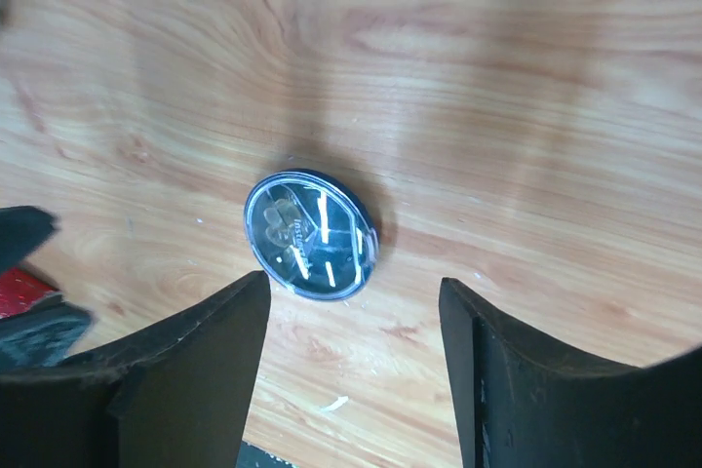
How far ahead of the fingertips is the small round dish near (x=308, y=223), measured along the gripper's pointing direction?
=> I'd say 57 mm.
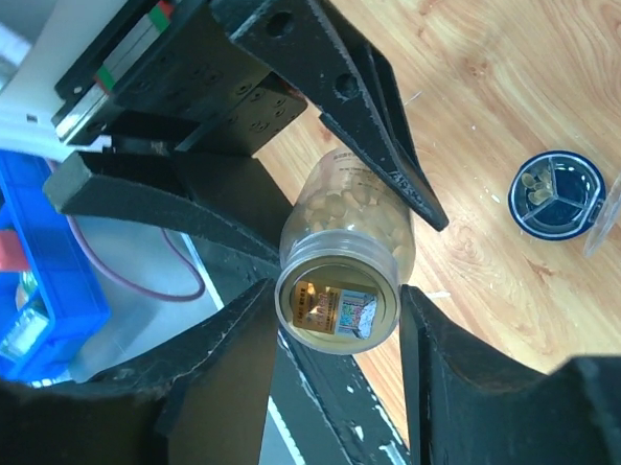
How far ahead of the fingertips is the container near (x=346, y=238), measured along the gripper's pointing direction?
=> I'd say 6 mm.
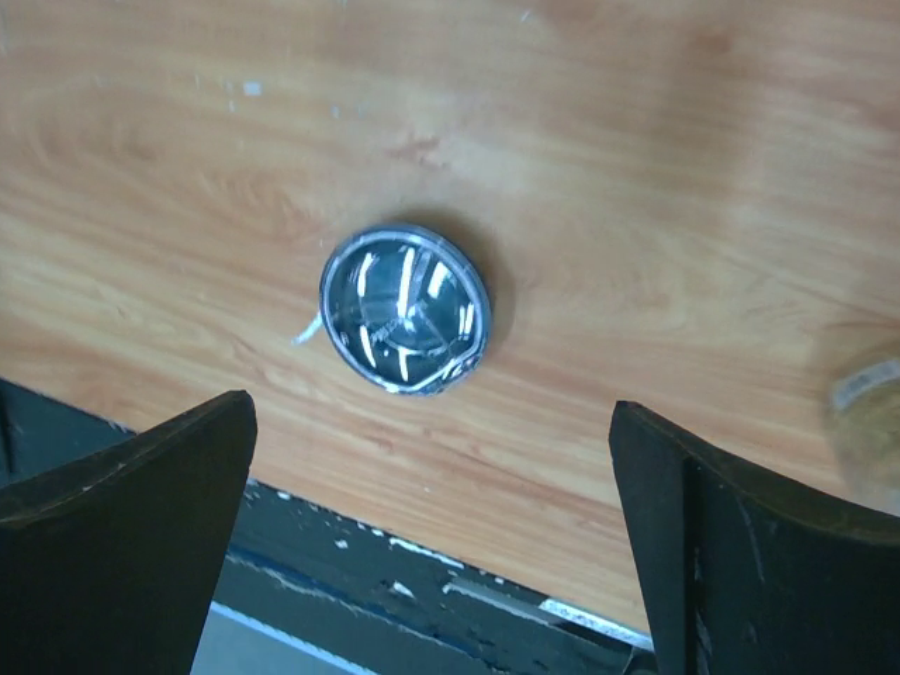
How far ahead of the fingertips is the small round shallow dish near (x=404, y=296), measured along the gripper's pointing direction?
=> I'd say 88 mm.
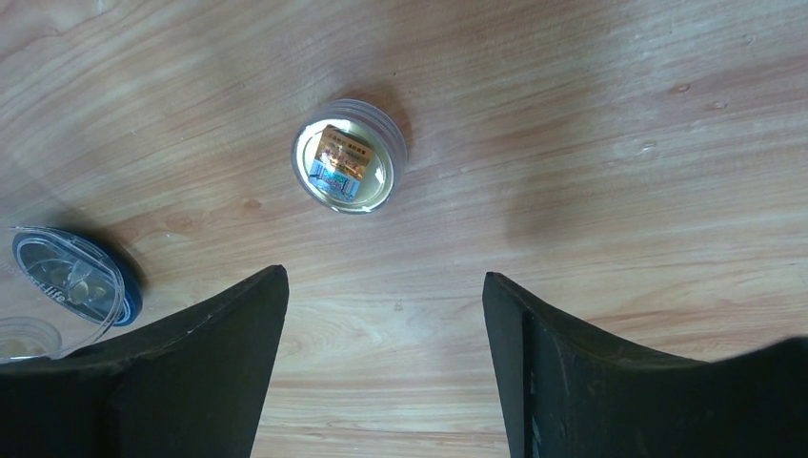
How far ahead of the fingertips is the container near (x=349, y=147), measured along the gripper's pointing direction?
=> I'd say 25 mm.
